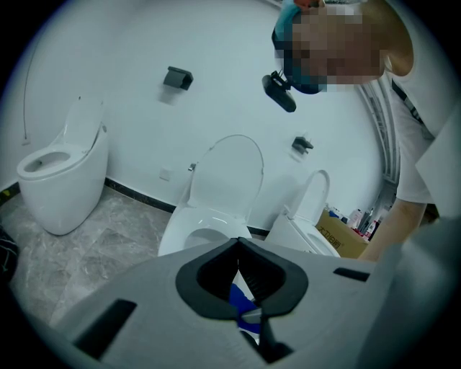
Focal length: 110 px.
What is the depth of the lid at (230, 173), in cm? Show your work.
Physical size ≈ 34.8 cm
Edges: (196, 165), (261, 182)
Size in the image = √((261 − 196)² + (182 − 165)²) = 67 px
Distance from the camera = focal length × physical size ÷ size in the image = 110 × 34.8 ÷ 67 = 57.1 cm
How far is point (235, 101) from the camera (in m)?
0.68
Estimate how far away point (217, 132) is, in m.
0.74
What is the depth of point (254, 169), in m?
0.56
